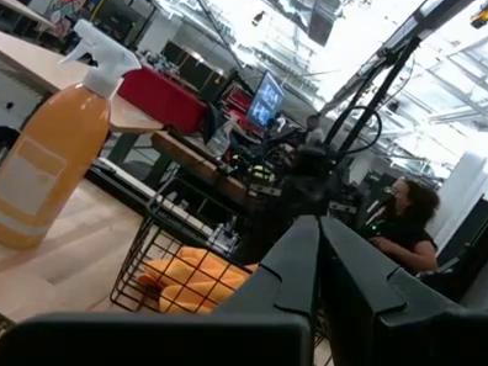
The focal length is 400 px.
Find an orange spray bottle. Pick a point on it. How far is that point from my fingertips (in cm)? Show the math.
Where the fingertips would meet: at (322, 237), depth ≈ 11.0 cm
Orange spray bottle: at (53, 153), depth ≈ 43.8 cm
Ahead = object depth - fingertip depth = 43.8 - 11.0 = 32.8 cm
Right of the fingertips ≈ -26.6 cm
Down from the fingertips ≈ -3.5 cm
Distance = sqrt(ahead^2 + right^2 + down^2) = sqrt(32.8^2 + (-26.6)^2 + (-3.5)^2) = 42.4 cm
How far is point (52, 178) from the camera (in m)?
0.444
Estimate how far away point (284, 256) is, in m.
0.079
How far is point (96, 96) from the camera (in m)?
0.458
